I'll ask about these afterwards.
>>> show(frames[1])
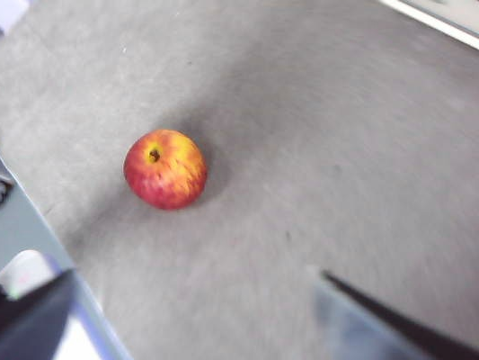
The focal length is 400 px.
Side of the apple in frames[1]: left.
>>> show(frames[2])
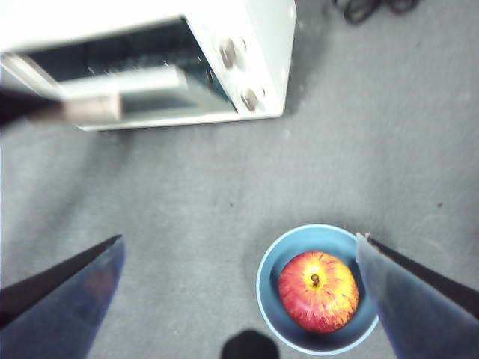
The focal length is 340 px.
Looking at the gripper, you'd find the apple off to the right in this shot.
